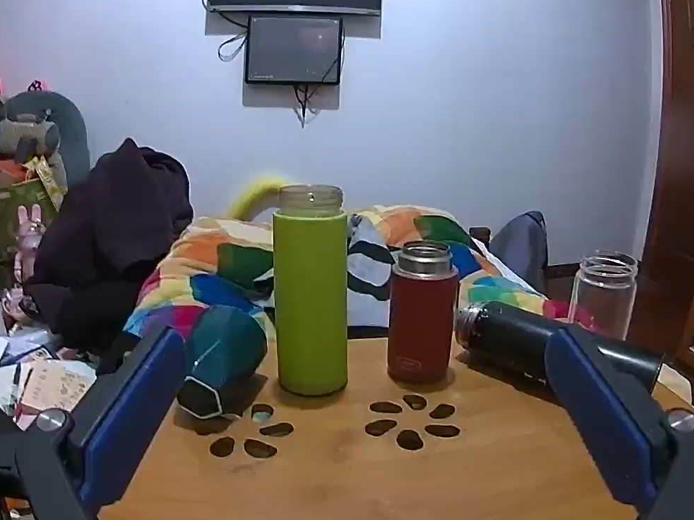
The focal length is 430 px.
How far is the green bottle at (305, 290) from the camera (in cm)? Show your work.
Real span ≈ 6.0 cm
Edges: (274, 290), (346, 290)
Span in the image = 346 - 274 = 72 px
Depth = focal length · real span / span in the image = 430 · 6.0 / 72 = 35.8 cm
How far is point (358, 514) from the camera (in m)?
0.221
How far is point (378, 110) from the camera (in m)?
1.903
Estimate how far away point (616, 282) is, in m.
0.369
